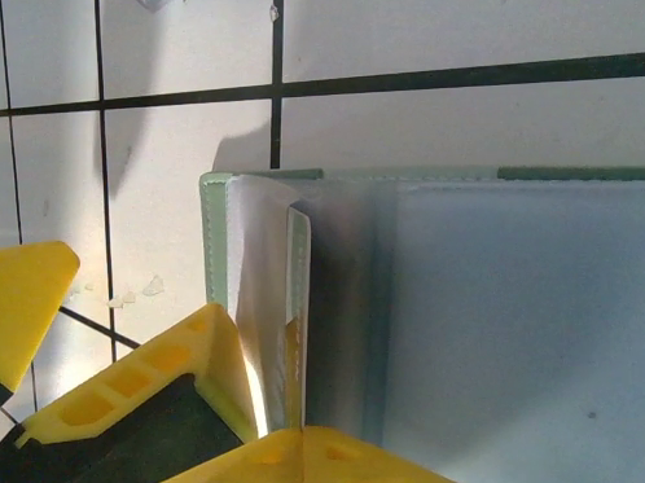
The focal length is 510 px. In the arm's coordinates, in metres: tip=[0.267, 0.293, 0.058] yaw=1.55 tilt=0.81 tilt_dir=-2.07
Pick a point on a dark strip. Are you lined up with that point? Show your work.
Dark strip: at (277, 136)
Spot straight below the gripper: (402, 402)
Offset right in the picture ≈ -0.045 m
Offset up in the picture ≈ 0.065 m
Picture right, in the arm's axes = (cos(yaw), sin(yaw)) = (cos(1.55), sin(1.55)) = (0.021, 1.000)
Picture up, in the arm's axes = (-sin(yaw), cos(yaw)) = (-1.000, 0.021)
Move = offset right · picture right + offset up · picture up = -0.045 · (0.021, 1.000) + 0.065 · (-1.000, 0.021) = (-0.066, -0.044) m
New position = tip + move = (0.267, 0.293) + (-0.066, -0.044) = (0.201, 0.249) m
Length of the move = √((-0.066)² + (-0.044)²) = 0.079 m
Lined up (within 0.02 m)? 0.079 ≥ 0.02, so no
